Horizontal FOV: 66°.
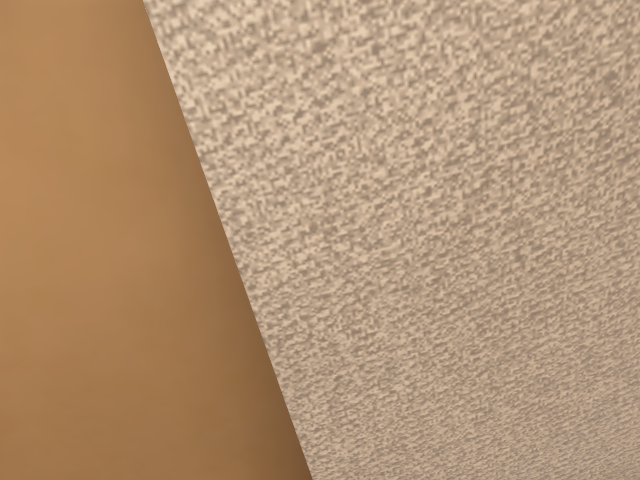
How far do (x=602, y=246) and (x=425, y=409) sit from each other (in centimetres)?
21.5

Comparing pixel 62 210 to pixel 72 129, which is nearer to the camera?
pixel 72 129

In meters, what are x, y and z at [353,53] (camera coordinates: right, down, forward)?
(0.020, -0.112, 0.293)

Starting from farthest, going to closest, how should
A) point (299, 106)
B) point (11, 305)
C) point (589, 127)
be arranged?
point (11, 305) → point (589, 127) → point (299, 106)

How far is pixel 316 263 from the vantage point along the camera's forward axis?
0.365m

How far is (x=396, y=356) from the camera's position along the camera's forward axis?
426 mm

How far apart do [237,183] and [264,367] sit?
0.287 metres

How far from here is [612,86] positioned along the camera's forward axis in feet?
1.069

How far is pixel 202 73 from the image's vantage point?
0.287 m

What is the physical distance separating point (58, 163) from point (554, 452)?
571 mm

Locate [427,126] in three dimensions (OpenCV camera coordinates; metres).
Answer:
(0.071, -0.075, 0.322)

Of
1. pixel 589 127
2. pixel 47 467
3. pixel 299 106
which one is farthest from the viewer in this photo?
pixel 47 467

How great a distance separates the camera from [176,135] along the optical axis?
0.403 m

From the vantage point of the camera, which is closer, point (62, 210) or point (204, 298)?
point (62, 210)

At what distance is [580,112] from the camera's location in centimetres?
33.2

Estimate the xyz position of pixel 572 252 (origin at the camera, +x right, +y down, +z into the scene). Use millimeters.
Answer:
(204, 10, 394)

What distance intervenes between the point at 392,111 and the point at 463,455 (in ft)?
1.255

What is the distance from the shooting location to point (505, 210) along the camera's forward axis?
364 mm

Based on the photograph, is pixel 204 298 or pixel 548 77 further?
pixel 204 298

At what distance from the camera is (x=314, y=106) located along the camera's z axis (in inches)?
12.03

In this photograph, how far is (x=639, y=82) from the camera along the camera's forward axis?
327 millimetres

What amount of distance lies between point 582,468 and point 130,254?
54.6 centimetres

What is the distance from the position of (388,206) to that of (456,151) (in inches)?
2.34
